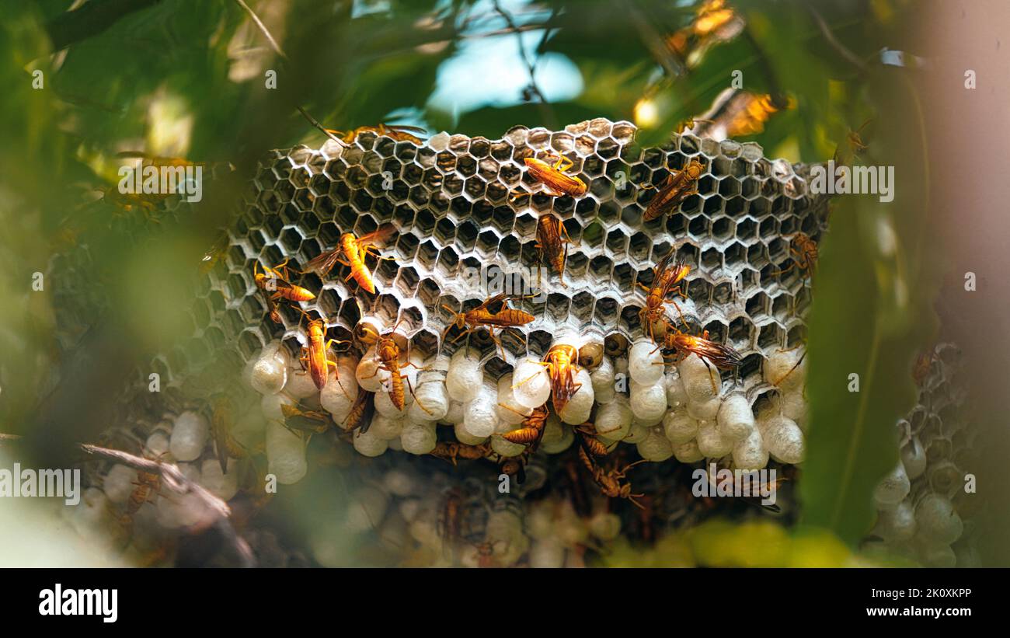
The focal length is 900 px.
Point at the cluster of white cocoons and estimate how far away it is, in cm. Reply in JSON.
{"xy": [515, 395], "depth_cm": 19.9}
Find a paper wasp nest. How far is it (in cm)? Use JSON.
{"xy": [457, 270], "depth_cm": 20.8}
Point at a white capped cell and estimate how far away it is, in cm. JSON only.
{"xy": [285, 454], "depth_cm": 21.0}
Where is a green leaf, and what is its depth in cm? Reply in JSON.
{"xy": [868, 326], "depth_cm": 17.4}
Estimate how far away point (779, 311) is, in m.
0.205
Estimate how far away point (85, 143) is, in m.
0.226
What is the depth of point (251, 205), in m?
0.215
